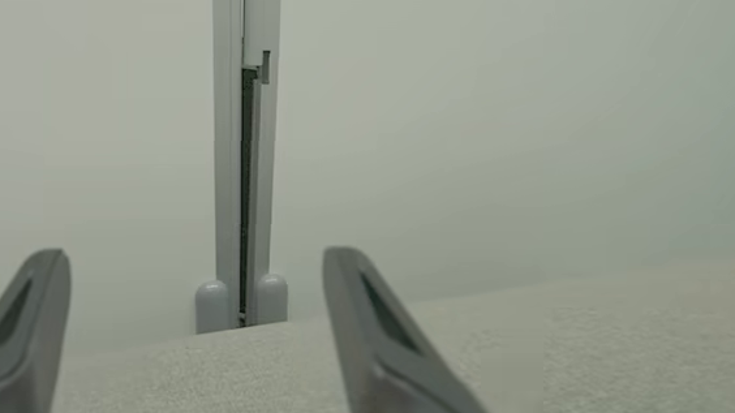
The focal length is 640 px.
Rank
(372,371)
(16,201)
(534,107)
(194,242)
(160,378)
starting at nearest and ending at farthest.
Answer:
(372,371)
(160,378)
(16,201)
(194,242)
(534,107)

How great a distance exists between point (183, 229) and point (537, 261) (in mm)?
487

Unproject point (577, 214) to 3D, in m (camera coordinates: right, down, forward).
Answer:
(0.269, 0.012, 0.927)

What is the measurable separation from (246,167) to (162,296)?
0.177m

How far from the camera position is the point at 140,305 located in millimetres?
692

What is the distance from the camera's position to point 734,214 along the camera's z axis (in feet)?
3.473

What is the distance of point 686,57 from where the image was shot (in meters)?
0.912

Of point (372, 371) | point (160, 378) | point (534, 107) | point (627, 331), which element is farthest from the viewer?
point (534, 107)

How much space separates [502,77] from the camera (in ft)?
2.627

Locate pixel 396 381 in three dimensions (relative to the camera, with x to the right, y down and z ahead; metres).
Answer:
(0.003, 0.022, 0.081)

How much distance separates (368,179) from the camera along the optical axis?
2.521ft

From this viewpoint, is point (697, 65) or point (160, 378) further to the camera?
point (697, 65)

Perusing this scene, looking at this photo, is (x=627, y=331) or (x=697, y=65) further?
(x=697, y=65)

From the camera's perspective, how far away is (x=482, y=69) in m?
0.785

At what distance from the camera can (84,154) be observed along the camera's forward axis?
0.608m

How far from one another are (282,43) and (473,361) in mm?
404

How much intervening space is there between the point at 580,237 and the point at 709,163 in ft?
0.699

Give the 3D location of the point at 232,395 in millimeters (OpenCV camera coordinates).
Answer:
(-72, 103, 339)

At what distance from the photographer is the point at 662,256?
1019 mm

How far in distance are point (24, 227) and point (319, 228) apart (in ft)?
1.096

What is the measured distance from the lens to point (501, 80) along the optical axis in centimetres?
80.1

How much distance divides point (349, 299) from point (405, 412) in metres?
0.020

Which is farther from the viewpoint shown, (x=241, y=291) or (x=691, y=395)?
(x=241, y=291)
